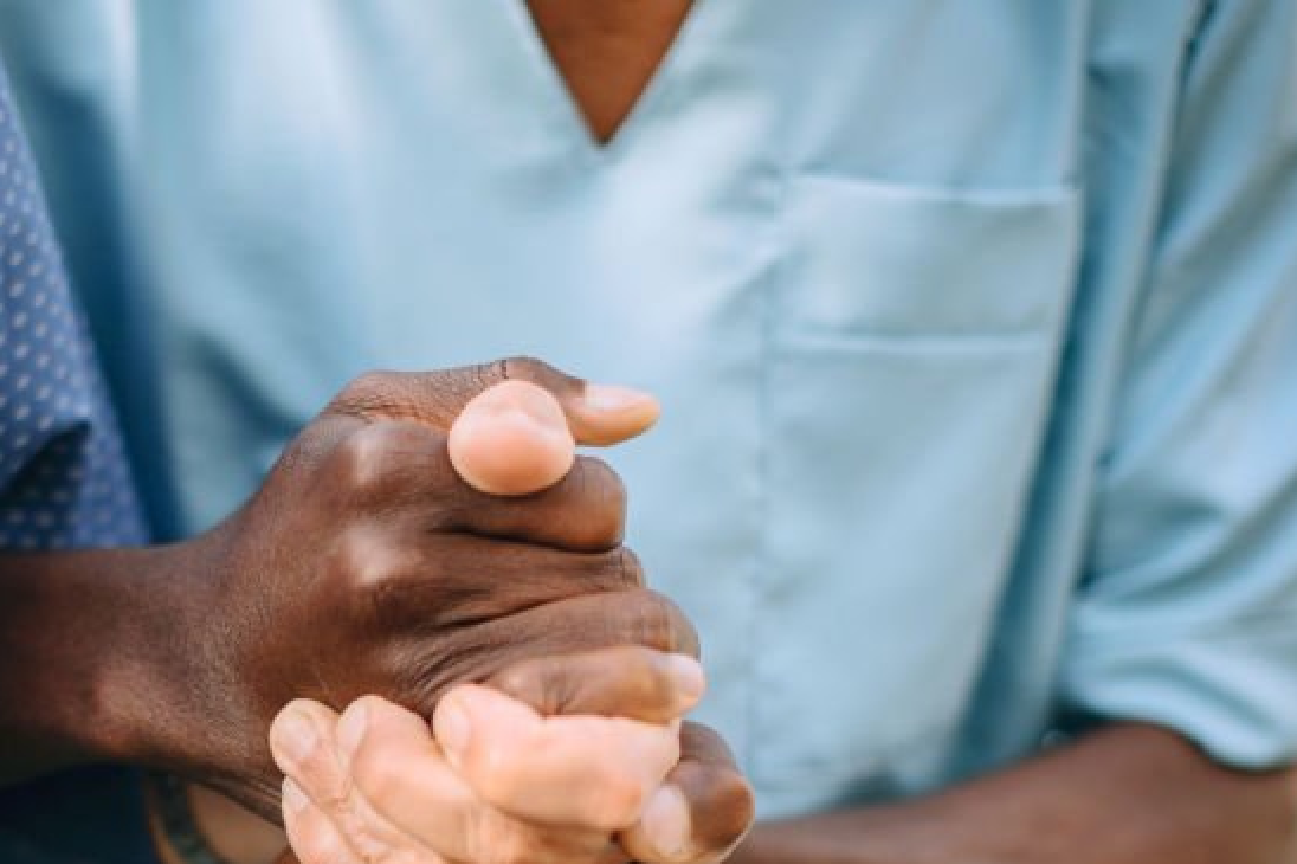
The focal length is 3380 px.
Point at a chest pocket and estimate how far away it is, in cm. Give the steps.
Position in the image: (898, 467)
Edge pixels: (839, 796), (945, 190)
Span in pixels = sqrt((945 - 839)^2 + (796 - 190)^2) = 615 px
True span ≈ 18.1 cm
Depth = focal length * true span / span in pixels = 3380 * 18.1 / 615 = 99.5 cm
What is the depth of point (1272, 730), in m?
1.037
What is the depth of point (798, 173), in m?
0.973
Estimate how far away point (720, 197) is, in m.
0.967
